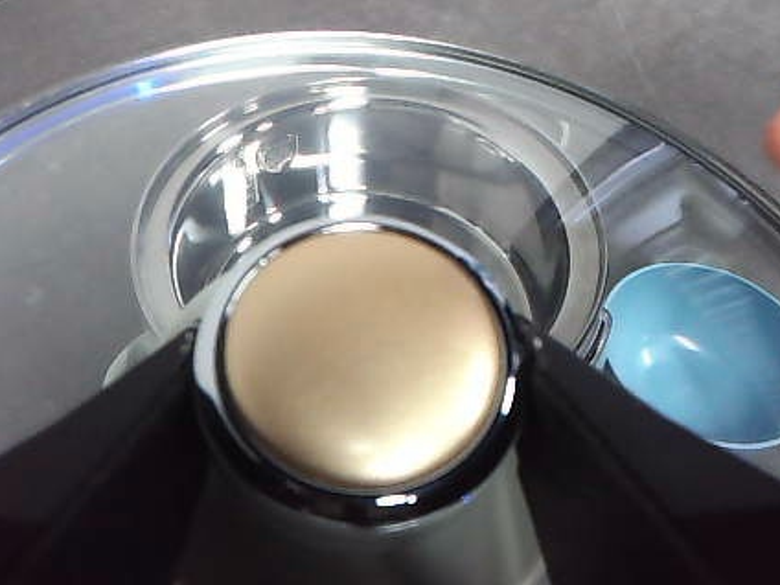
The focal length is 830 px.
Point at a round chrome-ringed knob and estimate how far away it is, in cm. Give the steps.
Position in the image: (365, 354)
Edges: (221, 372), (507, 350)
Size in pixels = √((507 - 221)² + (372 - 350)²) = 287 px
True size ≈ 3.6 cm
Distance = focal length · true size / size in pixels = 830 · 3.6 / 287 = 10.4 cm
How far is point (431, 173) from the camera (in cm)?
20.6
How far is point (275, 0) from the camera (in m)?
0.774
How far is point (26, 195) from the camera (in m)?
0.193
